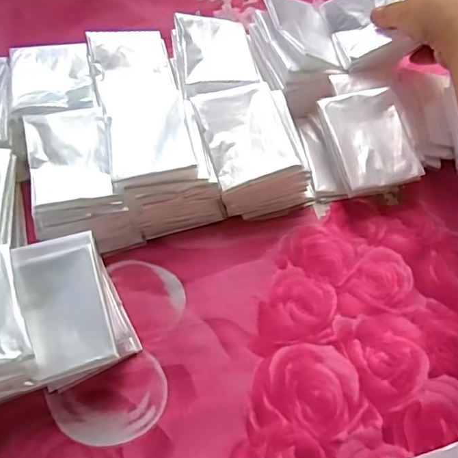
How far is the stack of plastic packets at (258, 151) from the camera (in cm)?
39.0
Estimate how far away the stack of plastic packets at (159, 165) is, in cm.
38.2
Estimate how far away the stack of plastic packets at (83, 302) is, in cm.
33.3
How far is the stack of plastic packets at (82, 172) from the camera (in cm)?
37.0
